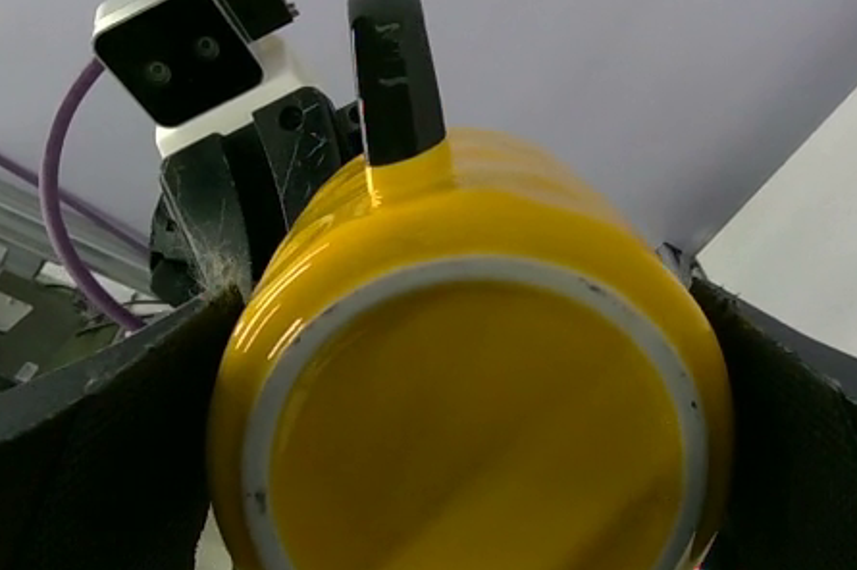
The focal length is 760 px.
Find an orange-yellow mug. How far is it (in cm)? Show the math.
Pixel: (470, 424)
Edges: (263, 280), (730, 443)
Apparent size = √((730 - 263)² + (443 - 280)²) = 495 px
True size ≈ 7.2 cm
Depth = focal length × true size / apparent size = 760 × 7.2 / 495 = 11.1 cm
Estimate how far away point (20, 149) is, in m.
0.697
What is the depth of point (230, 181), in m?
0.221
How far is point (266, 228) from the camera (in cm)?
21.6
